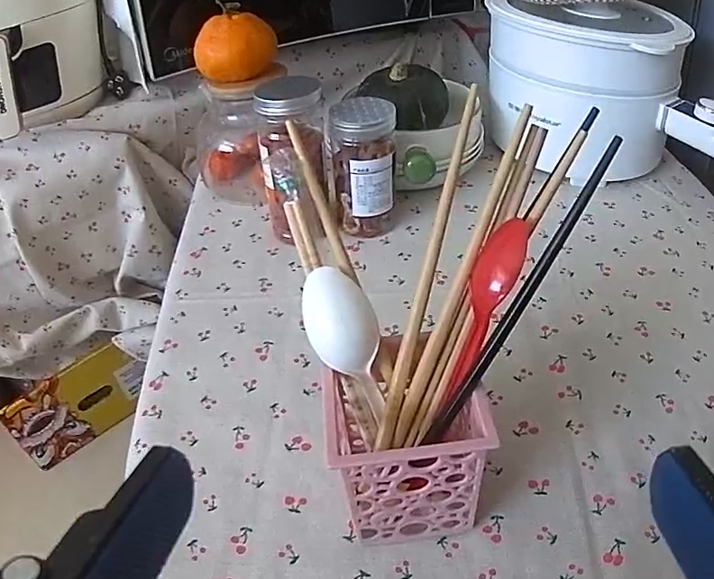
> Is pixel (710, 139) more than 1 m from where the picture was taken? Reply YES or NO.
NO
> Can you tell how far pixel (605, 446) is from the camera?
0.329 m
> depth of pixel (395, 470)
0.246 m
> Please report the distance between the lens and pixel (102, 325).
0.678 m
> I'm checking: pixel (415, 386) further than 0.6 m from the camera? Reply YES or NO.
NO
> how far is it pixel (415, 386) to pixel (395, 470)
0.044 m
